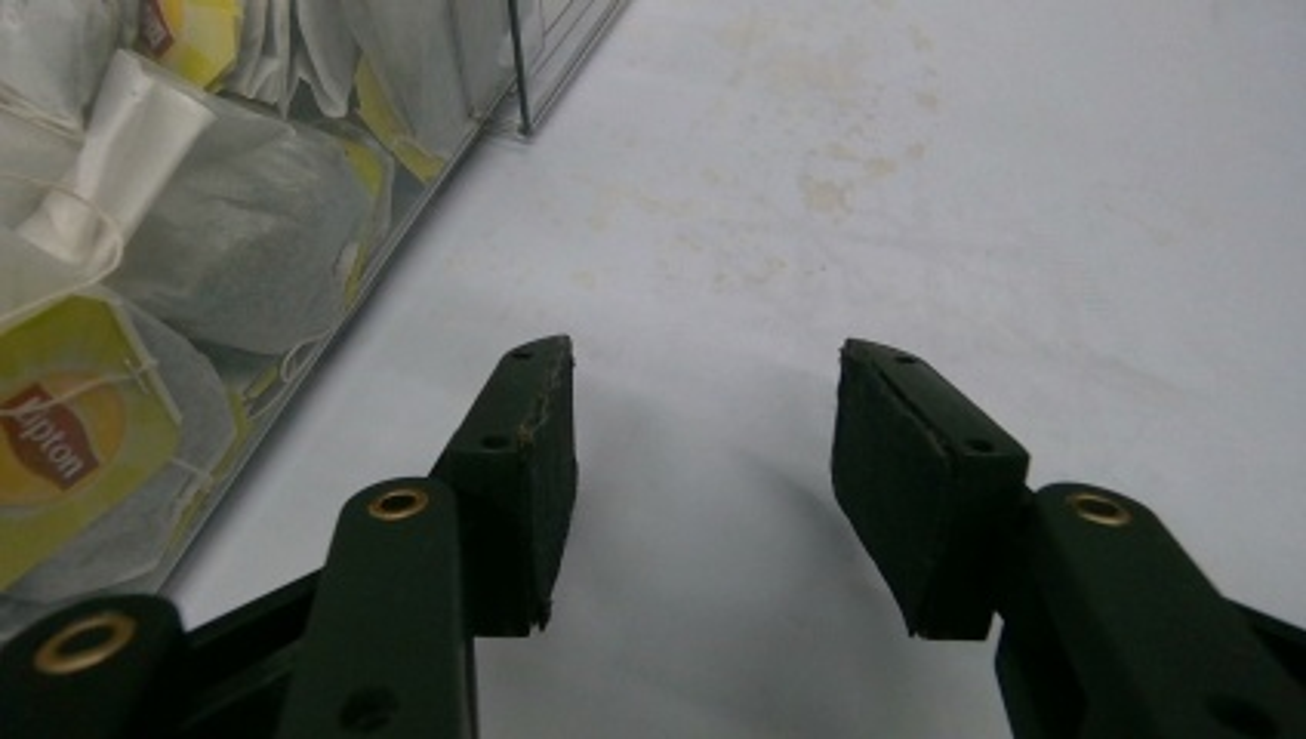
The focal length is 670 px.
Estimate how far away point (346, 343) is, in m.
0.127
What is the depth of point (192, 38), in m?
0.091
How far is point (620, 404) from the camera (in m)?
0.109
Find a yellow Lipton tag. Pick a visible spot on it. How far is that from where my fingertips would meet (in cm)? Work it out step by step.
Where the fingertips would meet: at (704, 408), depth: about 11.2 cm
Yellow Lipton tag: at (189, 38), depth: about 9.1 cm
Forward = object depth - fingertip depth = 9.1 - 11.2 = -2.1 cm
Right of the fingertips: about -7.2 cm
Down from the fingertips: about -5.2 cm
Distance = sqrt(forward^2 + right^2 + down^2) = sqrt((-2.1)^2 + (-7.2)^2 + (-5.2)^2) = 9.1 cm
